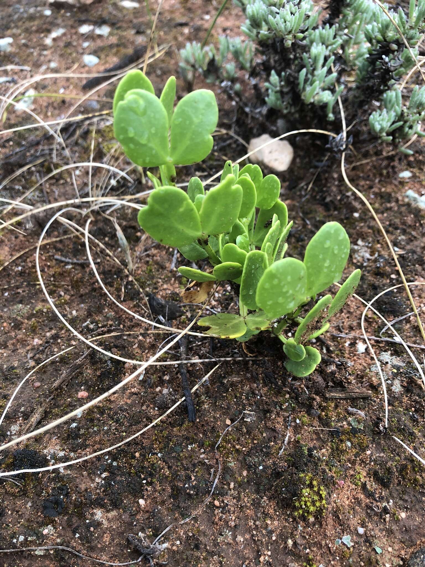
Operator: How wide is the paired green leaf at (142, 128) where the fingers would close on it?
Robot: About 1.8 cm.
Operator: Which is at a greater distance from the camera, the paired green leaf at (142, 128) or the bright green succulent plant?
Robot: The bright green succulent plant.
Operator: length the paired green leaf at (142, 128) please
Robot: About 2.6 cm.
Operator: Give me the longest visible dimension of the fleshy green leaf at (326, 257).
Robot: About 2.8 cm.
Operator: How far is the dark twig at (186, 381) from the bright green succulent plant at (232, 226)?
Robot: About 7.9 cm.
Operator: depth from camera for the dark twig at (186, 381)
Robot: About 24.1 cm.
